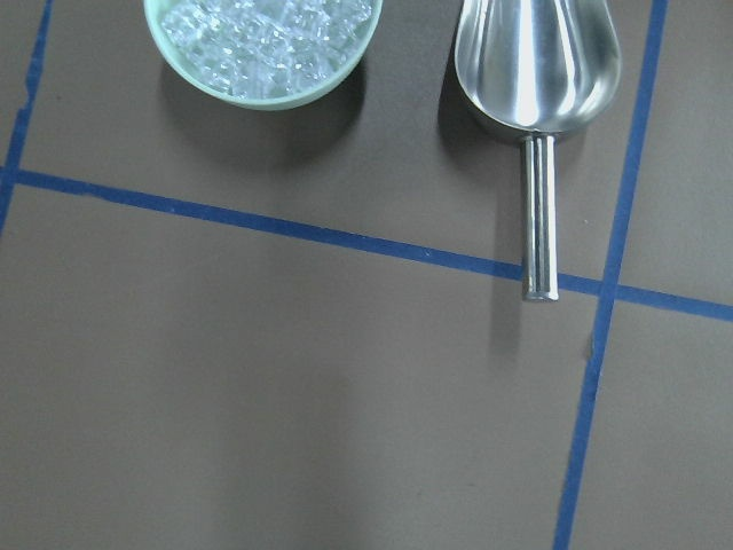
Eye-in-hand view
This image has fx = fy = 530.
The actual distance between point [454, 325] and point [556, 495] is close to 0.125 m.
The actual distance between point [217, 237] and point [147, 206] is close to 0.051 m.
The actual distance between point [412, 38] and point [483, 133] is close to 0.079 m.
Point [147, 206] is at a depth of 0.349 m.
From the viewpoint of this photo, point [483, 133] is 0.349 m away.
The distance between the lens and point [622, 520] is 0.335 m.
